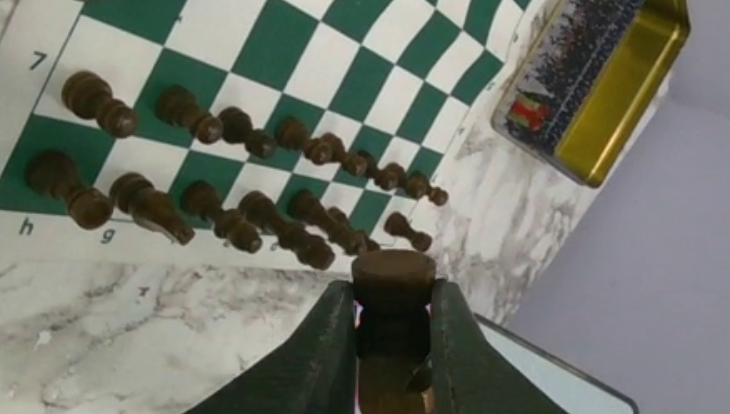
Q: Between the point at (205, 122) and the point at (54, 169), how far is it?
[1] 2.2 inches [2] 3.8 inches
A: 1
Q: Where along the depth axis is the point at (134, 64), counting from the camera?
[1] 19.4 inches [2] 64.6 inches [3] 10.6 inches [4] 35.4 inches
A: 3
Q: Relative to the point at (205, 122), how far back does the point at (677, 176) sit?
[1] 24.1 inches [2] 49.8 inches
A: 1
